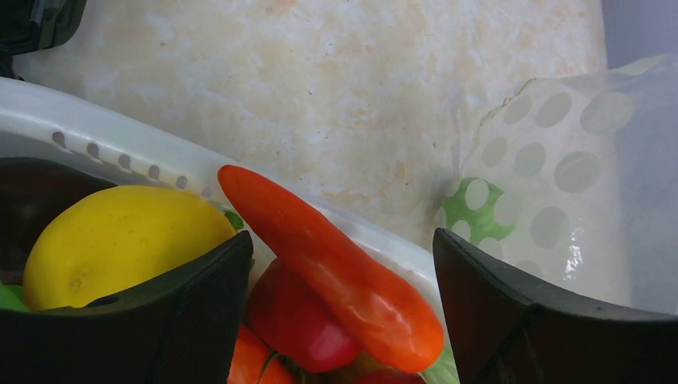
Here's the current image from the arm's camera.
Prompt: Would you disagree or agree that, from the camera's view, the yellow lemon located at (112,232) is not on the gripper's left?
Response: Disagree.

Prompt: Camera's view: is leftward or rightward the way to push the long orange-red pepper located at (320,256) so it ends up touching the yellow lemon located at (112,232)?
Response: Leftward.

